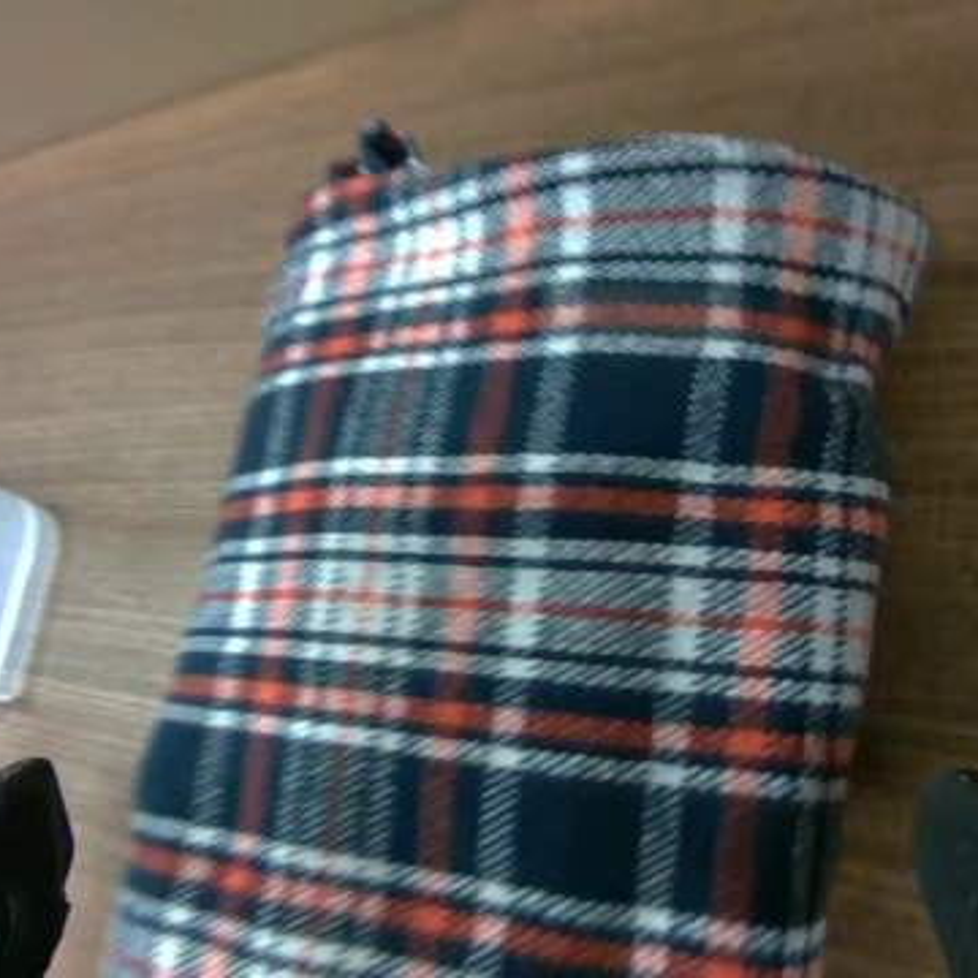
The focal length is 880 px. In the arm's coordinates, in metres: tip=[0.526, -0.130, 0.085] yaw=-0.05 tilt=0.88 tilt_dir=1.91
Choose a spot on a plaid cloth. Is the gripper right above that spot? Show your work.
Plaid cloth: pixel (501, 756)
Going straight down, the gripper lands at: (654, 815)
Gap right in the image ≈ -0.025 m
Gap up in the image ≈ 0.010 m
Image right, in the arm's axes = (cos(yaw), sin(yaw)) = (cos(-0.05), sin(-0.05)) = (0.999, -0.050)
Image up, in the arm's axes = (-sin(yaw), cos(yaw)) = (0.050, 0.999)
Move = gap right × image right + gap up × image up = -0.025 × (0.999, -0.050) + 0.010 × (0.050, 0.999) = (-0.024, 0.011) m
New position = tip + move = (0.526, -0.130) + (-0.024, 0.011) = (0.502, -0.119) m
Length of the move = √((-0.024)² + 0.011²) = 0.026 m
Lined up (within 0.02 m)? 0.026 ≥ 0.02, so no
